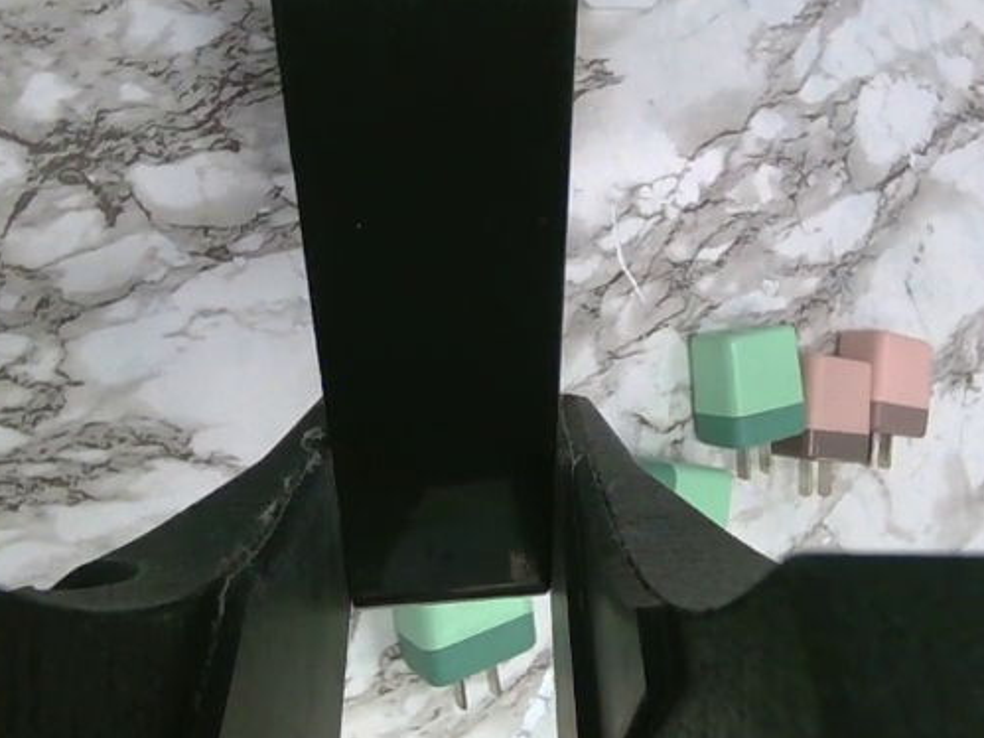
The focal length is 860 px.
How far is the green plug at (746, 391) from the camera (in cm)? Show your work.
Real size ≈ 4.6 cm
Edges: (741, 329), (752, 447)
Size in the image = √((752 − 741)² + (447 − 329)²) = 119 px
Depth = focal length × real size / size in the image = 860 × 4.6 / 119 = 33.2 cm
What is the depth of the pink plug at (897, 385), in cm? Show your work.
Real size ≈ 5.2 cm
Edges: (878, 330), (914, 436)
Size in the image = √((914 − 878)² + (436 − 330)²) = 112 px
Depth = focal length × real size / size in the image = 860 × 5.2 / 112 = 39.9 cm
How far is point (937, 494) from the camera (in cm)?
44.3
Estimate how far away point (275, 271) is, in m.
0.268
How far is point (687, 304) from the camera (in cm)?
35.4
